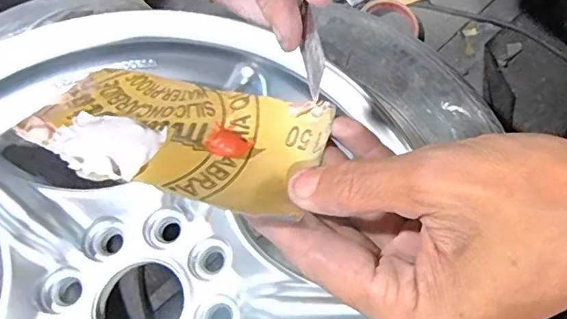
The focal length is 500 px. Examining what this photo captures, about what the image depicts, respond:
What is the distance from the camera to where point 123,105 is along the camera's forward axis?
229mm

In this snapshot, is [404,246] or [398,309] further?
[404,246]

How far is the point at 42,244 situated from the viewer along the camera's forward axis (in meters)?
0.368

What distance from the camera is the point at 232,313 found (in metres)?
0.364

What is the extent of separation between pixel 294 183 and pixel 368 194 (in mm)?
38

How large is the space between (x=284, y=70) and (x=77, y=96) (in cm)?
20.3

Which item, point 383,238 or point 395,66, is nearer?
point 383,238

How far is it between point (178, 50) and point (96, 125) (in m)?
0.205

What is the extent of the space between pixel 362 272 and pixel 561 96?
0.574m

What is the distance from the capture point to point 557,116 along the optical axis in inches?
24.08

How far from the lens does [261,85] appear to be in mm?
402

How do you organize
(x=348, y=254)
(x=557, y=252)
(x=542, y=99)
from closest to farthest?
1. (x=557, y=252)
2. (x=348, y=254)
3. (x=542, y=99)

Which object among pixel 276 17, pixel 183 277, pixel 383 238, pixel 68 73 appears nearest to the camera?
pixel 383 238

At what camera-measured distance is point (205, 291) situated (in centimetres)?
35.6

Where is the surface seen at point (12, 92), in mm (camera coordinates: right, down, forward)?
(-190, -50, 401)

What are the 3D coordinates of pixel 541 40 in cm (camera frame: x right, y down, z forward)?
(34.6, -15.9, 61.9)

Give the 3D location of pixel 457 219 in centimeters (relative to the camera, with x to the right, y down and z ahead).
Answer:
(5.5, 1.9, 15.5)

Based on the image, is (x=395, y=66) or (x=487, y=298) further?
(x=395, y=66)

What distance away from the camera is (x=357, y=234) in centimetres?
20.2

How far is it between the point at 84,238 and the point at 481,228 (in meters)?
0.297

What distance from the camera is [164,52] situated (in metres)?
0.406

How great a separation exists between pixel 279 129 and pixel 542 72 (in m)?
0.530

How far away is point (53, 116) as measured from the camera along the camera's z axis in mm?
219
